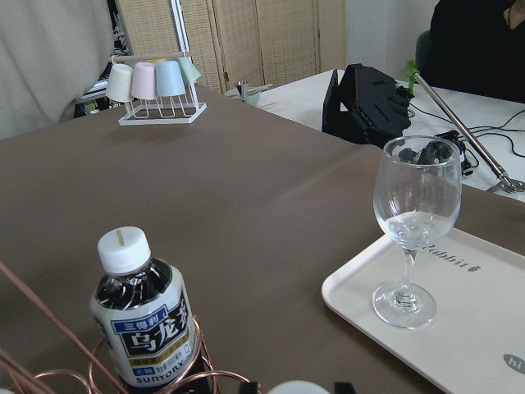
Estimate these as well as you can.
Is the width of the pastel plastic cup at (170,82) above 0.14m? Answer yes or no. No
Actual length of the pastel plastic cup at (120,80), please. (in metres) close to 0.098m
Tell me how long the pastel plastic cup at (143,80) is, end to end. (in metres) Somewhere around 0.094m.
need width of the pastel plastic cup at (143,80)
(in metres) I'd estimate 0.062m.
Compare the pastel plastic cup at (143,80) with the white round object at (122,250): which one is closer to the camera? The white round object, it seems.
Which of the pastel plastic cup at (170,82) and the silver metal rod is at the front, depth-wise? The silver metal rod is nearer.
